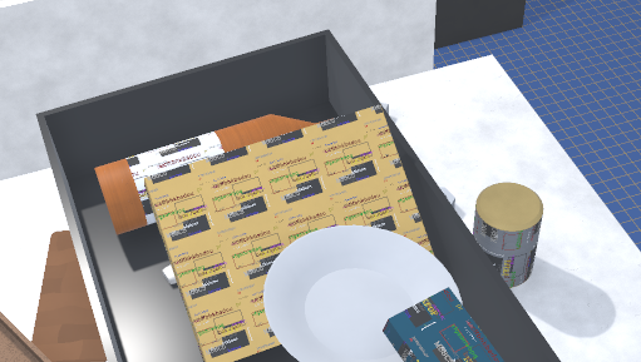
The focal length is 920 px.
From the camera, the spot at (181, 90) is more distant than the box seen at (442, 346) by 33.4 cm.
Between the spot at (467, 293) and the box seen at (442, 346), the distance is 15.8 cm.
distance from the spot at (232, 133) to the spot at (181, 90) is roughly 11.2 cm
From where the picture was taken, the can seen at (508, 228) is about 100.7 cm away.
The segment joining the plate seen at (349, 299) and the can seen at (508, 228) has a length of 19.2 cm.
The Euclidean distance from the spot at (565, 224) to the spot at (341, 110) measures 34.1 cm.
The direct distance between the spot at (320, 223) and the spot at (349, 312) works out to 11.0 cm.
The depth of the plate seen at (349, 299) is 97.7 cm.
